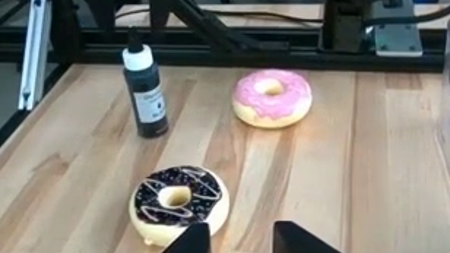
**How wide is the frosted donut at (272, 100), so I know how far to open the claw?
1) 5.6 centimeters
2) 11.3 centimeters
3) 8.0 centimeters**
3

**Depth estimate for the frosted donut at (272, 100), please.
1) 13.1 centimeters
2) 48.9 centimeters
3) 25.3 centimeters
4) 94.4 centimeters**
2

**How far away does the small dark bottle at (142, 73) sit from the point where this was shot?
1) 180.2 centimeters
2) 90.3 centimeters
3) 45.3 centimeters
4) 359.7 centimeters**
3

